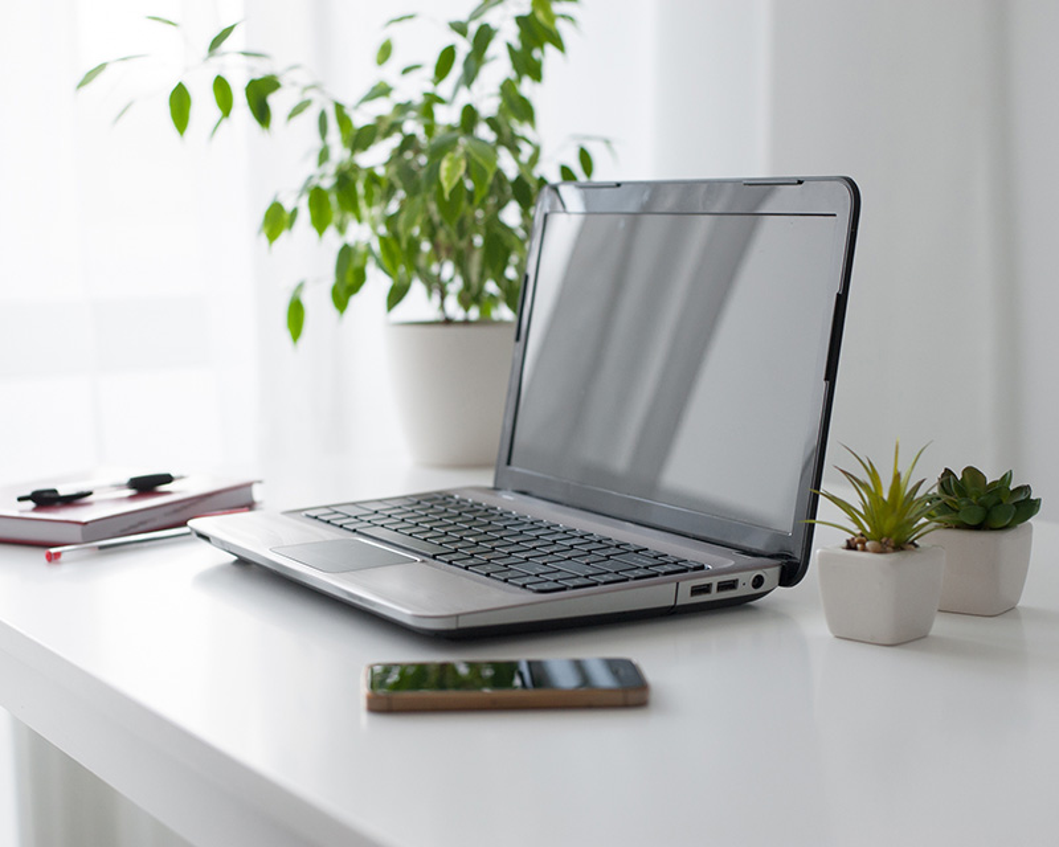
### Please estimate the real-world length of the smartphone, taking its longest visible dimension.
13.4 centimeters

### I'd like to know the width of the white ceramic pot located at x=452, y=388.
11.8 centimeters

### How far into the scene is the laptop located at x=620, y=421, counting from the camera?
120.0 centimeters

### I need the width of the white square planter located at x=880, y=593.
6.2 centimeters

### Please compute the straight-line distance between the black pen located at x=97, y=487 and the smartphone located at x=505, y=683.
53.2 centimeters

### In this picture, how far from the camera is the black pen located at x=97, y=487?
132.7 centimeters

